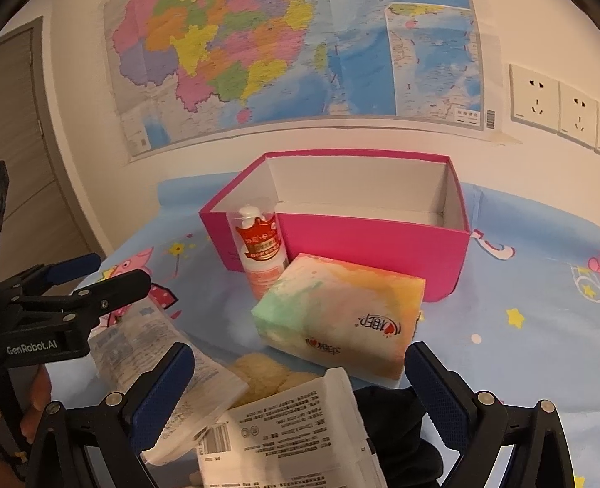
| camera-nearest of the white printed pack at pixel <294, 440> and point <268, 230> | the white printed pack at pixel <294, 440> |
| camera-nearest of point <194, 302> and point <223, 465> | point <223, 465> |
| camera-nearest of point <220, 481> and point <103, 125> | point <220, 481> |
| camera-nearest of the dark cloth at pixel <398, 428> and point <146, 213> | the dark cloth at pixel <398, 428> |
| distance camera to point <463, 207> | 20 centimeters |
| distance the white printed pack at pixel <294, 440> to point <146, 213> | 92 centimeters |
